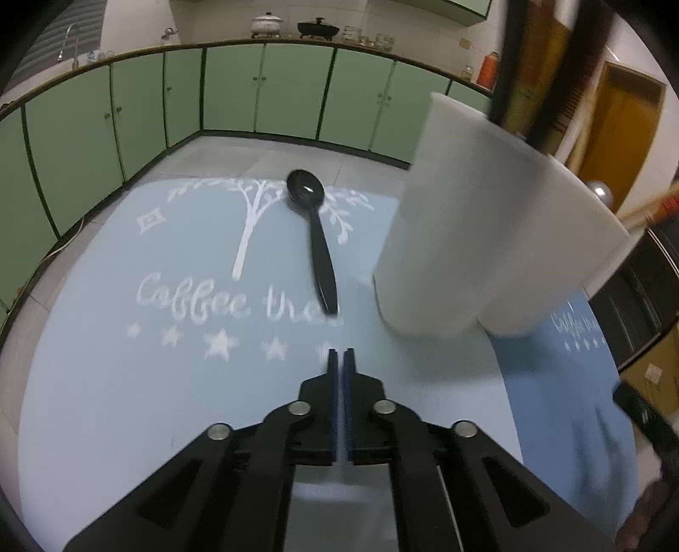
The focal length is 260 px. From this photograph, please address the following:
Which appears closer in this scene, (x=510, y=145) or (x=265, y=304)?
(x=510, y=145)

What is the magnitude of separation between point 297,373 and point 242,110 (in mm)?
1974

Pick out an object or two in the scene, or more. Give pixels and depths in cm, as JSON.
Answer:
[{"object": "glossy black plastic spoon", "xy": [312, 231], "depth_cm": 18.4}]

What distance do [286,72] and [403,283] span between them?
5.924ft

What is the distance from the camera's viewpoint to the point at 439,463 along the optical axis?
0.212 feet

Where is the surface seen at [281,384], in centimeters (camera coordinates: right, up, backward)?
(-2.8, -4.6, -11.9)

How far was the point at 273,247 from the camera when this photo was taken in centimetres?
17.5

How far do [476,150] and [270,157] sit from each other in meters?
1.607

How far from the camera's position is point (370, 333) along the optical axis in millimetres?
148

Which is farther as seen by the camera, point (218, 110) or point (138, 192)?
point (218, 110)

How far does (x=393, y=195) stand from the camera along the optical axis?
4.458 feet

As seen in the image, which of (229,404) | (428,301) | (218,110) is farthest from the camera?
(218,110)

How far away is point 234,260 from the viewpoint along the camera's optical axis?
161mm

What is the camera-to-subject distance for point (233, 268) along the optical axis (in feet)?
0.514

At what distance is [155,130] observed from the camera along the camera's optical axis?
1.040 m

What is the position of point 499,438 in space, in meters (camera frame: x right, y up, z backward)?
(0.097, -0.090, -0.116)

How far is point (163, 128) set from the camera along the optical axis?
43.81 inches

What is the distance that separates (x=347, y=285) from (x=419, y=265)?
2.42 inches
